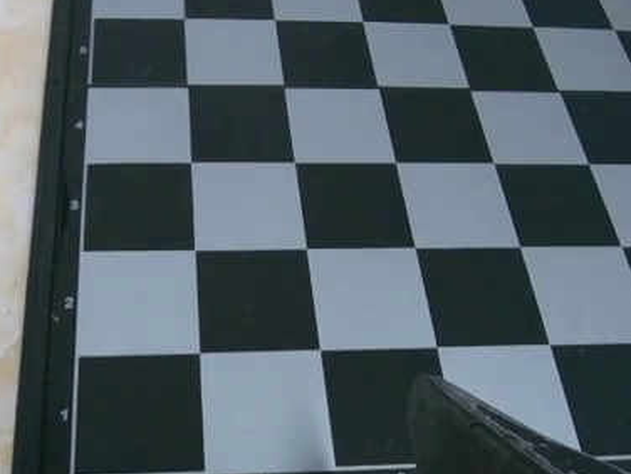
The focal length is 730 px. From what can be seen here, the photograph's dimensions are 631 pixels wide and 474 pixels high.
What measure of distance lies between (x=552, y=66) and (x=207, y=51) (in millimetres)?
137

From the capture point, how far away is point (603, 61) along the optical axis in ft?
1.03

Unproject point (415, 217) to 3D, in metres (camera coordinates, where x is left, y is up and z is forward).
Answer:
(-0.032, 0.006, 0.252)

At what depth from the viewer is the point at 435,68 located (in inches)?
11.65

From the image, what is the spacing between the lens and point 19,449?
18.6 cm

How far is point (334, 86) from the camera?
281mm

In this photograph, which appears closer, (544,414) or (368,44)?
(544,414)

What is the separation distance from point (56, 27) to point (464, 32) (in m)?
0.16

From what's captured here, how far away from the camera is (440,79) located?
29.3cm

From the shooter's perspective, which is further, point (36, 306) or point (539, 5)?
point (539, 5)

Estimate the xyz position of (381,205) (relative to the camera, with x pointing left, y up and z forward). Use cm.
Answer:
(-2.1, 1.0, 25.2)

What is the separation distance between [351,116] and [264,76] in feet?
0.12

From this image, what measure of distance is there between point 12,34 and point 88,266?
13.5cm

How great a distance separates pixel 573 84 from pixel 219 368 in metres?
0.19

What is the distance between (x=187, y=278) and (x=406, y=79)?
0.404 ft

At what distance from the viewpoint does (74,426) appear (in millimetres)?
190

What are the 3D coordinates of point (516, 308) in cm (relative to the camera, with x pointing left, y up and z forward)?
(-6.2, -2.3, 23.8)

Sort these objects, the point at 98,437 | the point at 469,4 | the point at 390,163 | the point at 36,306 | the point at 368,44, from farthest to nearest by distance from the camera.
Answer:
the point at 469,4 > the point at 368,44 > the point at 390,163 > the point at 36,306 > the point at 98,437

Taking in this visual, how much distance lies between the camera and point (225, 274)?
0.742 feet

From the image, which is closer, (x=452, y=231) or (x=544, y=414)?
(x=544, y=414)

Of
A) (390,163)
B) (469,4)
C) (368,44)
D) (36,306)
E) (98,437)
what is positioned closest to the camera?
(98,437)

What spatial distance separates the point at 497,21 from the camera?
0.32 metres

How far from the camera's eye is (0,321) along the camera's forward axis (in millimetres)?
224
